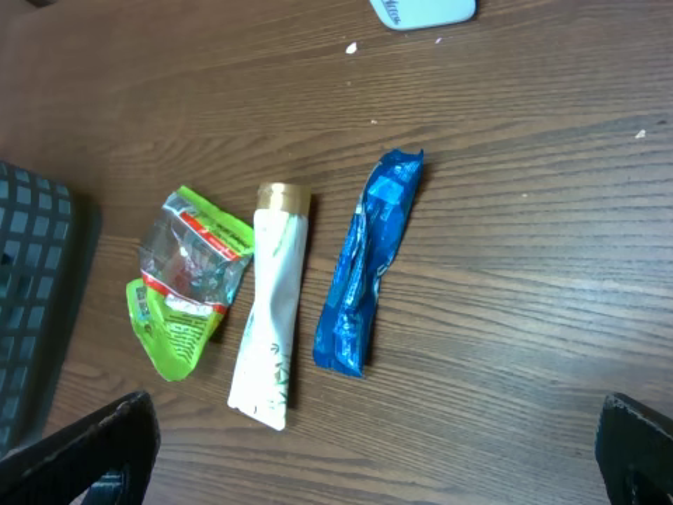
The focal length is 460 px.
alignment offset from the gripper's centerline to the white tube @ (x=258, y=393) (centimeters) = 10.3 left / 20.8 down
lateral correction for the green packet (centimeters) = 18.0 left
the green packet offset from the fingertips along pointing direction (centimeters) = 34.0
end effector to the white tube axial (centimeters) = 23.7
